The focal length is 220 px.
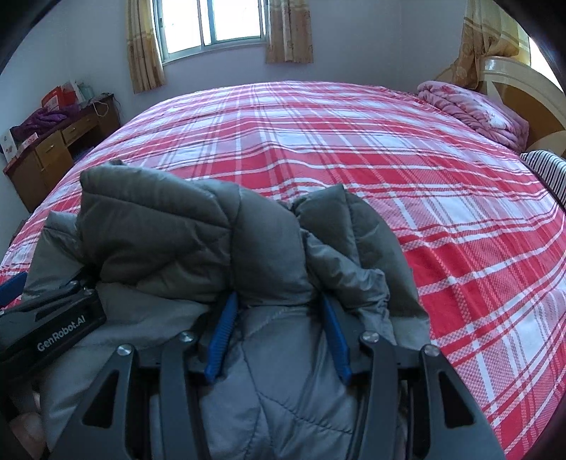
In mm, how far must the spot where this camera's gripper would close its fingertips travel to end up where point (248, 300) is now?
28

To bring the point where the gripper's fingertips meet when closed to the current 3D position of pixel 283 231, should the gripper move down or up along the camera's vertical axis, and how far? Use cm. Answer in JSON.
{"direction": "up", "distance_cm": 4.1}

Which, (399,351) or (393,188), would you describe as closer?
(399,351)

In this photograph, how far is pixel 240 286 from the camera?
0.345 feet

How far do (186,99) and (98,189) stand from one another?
37.88 inches

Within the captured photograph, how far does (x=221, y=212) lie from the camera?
0.096 metres

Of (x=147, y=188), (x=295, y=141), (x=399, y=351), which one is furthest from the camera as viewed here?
(x=295, y=141)

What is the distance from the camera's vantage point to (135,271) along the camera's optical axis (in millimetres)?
97

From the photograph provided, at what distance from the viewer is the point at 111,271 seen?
0.095 m

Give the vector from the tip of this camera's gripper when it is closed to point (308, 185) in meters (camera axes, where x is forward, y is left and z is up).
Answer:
(0.077, -0.030, 0.091)

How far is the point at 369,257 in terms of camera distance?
0.110 m

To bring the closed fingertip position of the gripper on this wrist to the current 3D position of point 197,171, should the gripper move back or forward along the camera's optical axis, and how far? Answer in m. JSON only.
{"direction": "forward", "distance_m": 0.123}

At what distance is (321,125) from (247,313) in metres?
0.346

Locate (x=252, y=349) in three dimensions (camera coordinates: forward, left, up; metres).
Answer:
(0.087, 0.011, -0.048)

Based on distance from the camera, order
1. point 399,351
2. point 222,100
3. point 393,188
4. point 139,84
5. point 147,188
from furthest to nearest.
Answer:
point 139,84
point 222,100
point 393,188
point 147,188
point 399,351

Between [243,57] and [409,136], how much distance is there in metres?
1.763

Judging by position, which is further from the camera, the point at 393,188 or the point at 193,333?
the point at 393,188

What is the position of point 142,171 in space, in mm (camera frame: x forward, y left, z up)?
(90, 68, 35)

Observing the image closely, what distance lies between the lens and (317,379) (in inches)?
2.86

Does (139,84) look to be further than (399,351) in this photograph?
Yes

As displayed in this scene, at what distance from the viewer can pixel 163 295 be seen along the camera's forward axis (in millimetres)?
100

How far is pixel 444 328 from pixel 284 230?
12.4cm

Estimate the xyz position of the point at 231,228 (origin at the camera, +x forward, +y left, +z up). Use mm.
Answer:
(99, 21, 6)

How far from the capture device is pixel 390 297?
0.341 ft

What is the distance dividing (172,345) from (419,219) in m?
0.210

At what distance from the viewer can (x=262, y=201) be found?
0.107 metres

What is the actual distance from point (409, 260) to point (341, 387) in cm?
11.7
